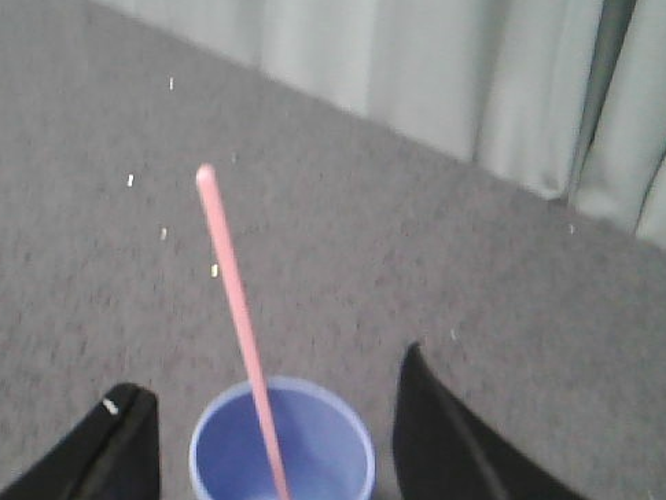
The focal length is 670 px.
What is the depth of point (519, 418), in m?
0.433
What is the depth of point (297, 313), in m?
0.482
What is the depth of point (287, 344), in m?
0.463
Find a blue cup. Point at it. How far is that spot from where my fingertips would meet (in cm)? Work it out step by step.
Where the fingertips would meet: at (276, 427), depth ≈ 11.7 cm
Blue cup: at (326, 444), depth ≈ 31.8 cm
Ahead = object depth − fingertip depth = 31.8 − 11.7 = 20.1 cm
Right of the fingertips ≈ 2.8 cm
Down from the fingertips ≈ 6.3 cm
Straight-line distance = √(ahead² + right² + down²) = √(20.1² + 2.8² + 6.3²) = 21.2 cm
